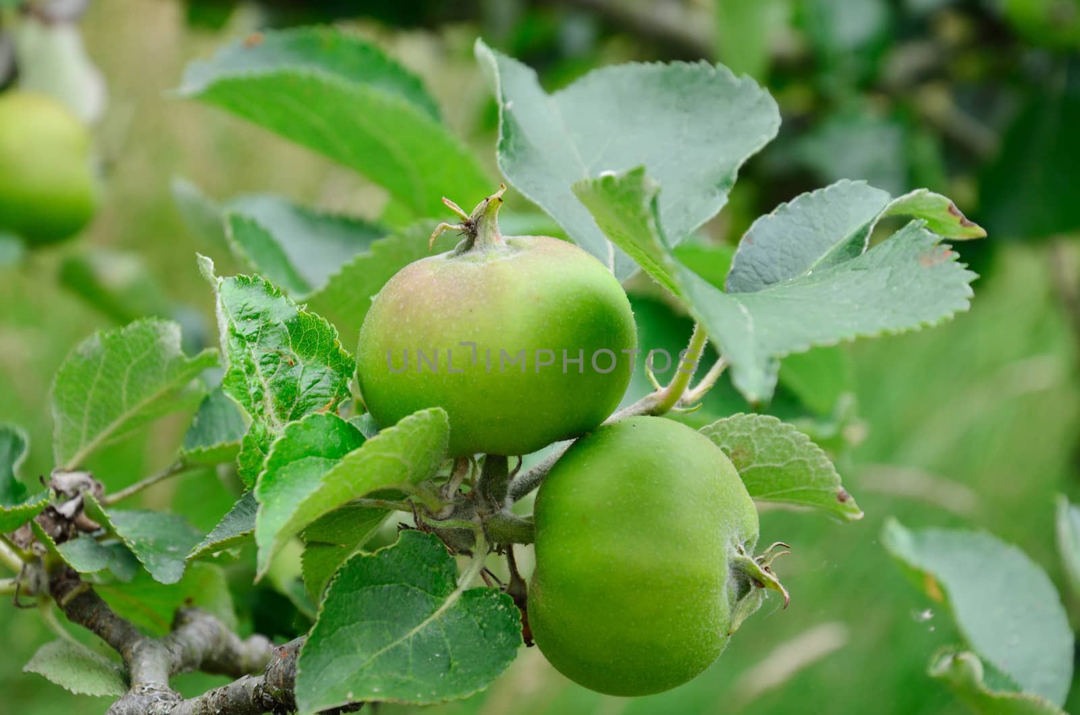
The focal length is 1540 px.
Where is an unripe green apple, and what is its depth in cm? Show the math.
Pixel: (642, 558)
Edges: (617, 693), (667, 419)
Span in the image = √((667 - 617)² + (693 - 419)²) = 279 px
Physical span ≈ 5.3 cm
Distance from the camera = focal length × physical span / span in the image = 1540 × 5.3 / 279 = 29.3 cm
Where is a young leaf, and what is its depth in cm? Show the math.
Pixel: (804, 295)
Edges: (610, 237), (966, 308)
Span in the image = √((966 - 610)² + (308 - 237)²) = 363 px
Physical span ≈ 6.7 cm
Distance from the camera = focal length × physical span / span in the image = 1540 × 6.7 / 363 = 28.4 cm
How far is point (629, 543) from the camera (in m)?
0.290
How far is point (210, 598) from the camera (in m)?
0.402
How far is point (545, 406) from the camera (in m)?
0.294
